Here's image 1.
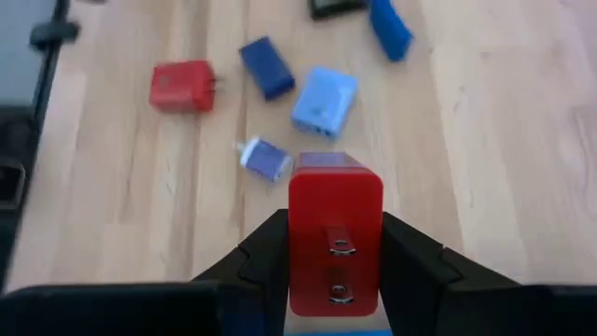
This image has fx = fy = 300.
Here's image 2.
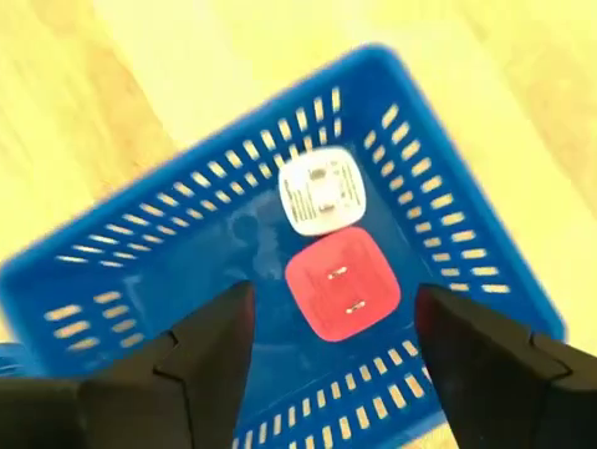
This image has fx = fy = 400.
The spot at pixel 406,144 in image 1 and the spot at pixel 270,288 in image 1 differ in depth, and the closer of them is the spot at pixel 270,288 in image 1.
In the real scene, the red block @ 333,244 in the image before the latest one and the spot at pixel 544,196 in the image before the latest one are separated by 10.1 inches, point to point.
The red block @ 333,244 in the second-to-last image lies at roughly 3.2 inches from the camera.
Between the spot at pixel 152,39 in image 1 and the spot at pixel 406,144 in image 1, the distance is 11.6 inches.
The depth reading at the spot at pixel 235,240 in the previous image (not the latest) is 10.5 inches.
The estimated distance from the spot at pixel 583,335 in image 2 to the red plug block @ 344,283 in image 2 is 4.6 inches.
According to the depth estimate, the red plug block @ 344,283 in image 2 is 5.5 inches from the camera.
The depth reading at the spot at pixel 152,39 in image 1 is 13.1 inches.
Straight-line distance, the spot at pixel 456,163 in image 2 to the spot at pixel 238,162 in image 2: 2.9 inches.
